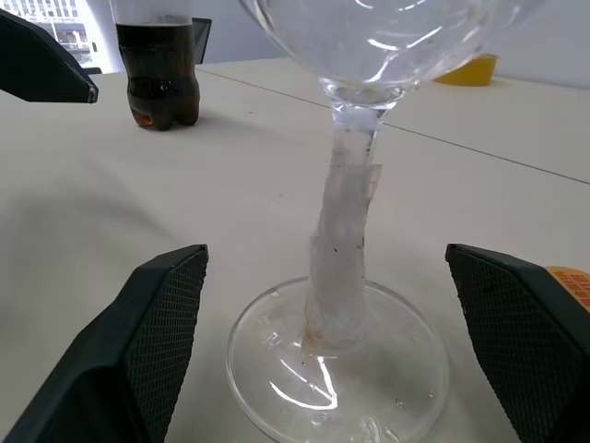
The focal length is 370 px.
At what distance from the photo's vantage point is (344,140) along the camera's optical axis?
7.7 cm

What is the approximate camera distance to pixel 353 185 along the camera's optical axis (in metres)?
0.079

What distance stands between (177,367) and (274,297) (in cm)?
6.5

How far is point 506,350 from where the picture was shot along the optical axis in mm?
74

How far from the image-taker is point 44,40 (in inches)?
5.23

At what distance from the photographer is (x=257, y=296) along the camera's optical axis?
0.455ft

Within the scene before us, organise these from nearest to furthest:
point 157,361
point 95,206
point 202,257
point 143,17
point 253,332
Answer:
point 157,361 → point 202,257 → point 253,332 → point 95,206 → point 143,17

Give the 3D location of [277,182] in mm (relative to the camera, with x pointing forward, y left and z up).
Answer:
(232, 9, 25)

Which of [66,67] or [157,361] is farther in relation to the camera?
[66,67]

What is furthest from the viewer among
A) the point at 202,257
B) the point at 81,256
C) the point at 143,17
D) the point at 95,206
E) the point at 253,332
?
the point at 143,17

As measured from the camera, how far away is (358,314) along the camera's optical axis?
11.8 cm

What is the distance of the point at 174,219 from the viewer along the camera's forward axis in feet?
0.620

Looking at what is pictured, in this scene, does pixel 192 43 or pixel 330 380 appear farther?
pixel 192 43

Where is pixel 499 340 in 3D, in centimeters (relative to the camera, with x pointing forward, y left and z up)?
(7.6, -4.4, -2.5)

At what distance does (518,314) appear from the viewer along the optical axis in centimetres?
7.0

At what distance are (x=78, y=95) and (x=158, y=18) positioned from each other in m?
0.173

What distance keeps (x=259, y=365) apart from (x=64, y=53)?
13.6cm

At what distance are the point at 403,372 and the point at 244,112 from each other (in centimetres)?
33.1

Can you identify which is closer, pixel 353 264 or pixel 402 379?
pixel 353 264

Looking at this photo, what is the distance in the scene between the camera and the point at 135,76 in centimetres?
29.3

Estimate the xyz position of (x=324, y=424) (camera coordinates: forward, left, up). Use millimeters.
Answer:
(97, -9, -55)

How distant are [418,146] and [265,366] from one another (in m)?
0.246

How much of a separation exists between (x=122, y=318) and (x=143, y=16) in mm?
281
